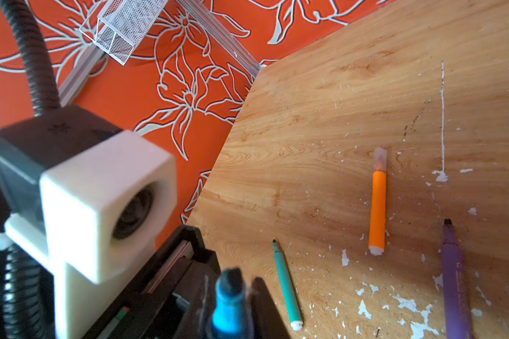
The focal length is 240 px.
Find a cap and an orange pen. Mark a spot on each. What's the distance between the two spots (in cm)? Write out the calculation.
Cap: at (380, 159), depth ≈ 32.1 cm
Orange pen: at (377, 210), depth ≈ 28.8 cm
Offset across the image ≈ 6.2 cm
Depth offset = 32.1 - 28.8 = 3.3 cm
Total distance = √(offset across the image² + depth offset²) = √(6.2² + 3.3²) = 7.0 cm
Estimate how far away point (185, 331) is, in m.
0.067
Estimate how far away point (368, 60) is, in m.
0.449
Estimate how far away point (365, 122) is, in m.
0.383
